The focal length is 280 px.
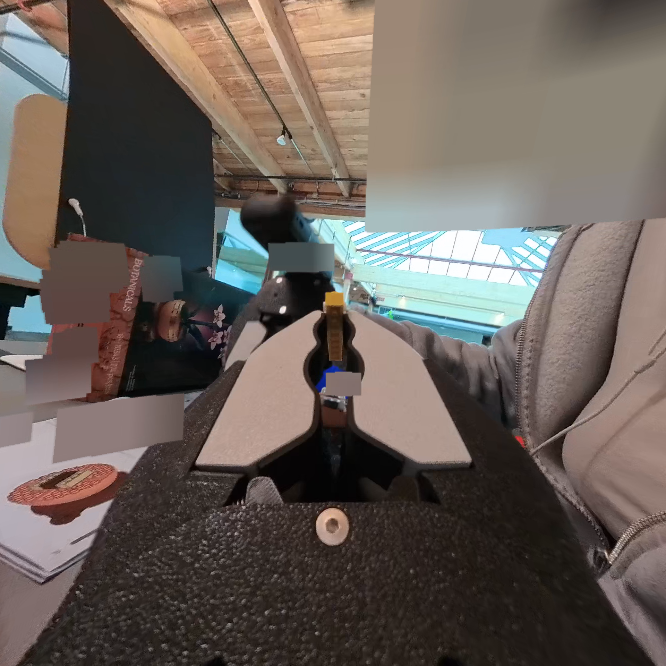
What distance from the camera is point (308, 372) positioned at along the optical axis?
0.302 feet

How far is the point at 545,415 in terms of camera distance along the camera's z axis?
24.9 cm

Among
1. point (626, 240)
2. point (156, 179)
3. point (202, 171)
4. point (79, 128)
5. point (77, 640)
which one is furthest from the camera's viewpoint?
point (202, 171)

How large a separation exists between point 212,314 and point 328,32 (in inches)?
131.80

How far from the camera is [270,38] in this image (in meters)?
2.386

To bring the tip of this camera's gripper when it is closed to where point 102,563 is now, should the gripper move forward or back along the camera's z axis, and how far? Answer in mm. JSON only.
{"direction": "back", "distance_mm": 95}

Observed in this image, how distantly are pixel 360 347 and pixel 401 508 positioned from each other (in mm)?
56

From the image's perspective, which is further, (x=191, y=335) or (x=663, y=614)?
(x=191, y=335)

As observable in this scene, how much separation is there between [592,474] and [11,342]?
85.4 cm

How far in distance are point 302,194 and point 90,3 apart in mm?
4963

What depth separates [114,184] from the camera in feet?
1.439

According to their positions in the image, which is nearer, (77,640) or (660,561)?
(77,640)

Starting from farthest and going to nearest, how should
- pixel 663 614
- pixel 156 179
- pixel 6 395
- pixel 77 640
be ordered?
1. pixel 156 179
2. pixel 6 395
3. pixel 663 614
4. pixel 77 640

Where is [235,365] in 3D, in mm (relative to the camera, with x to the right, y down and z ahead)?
(-32, 11, 93)

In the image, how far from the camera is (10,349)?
0.471 meters

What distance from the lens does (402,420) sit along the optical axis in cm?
7.3

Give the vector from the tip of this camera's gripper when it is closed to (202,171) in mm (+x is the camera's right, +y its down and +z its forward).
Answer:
(-294, -354, 486)

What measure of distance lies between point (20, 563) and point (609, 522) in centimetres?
32.8

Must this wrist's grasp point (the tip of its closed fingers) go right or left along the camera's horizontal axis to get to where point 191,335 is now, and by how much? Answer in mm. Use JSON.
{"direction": "left", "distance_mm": 225}

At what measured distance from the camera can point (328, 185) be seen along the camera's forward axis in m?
4.821

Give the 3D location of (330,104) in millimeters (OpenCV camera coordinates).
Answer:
(-34, -2667, 3257)

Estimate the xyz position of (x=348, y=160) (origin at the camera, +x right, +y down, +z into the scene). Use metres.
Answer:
(0.227, -2.588, 4.200)

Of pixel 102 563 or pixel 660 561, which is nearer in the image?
pixel 102 563

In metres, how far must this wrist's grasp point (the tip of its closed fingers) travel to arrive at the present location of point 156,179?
0.558

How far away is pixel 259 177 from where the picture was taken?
177.72 inches

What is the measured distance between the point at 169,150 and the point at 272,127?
4.158m

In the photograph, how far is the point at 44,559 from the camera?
13.5 centimetres
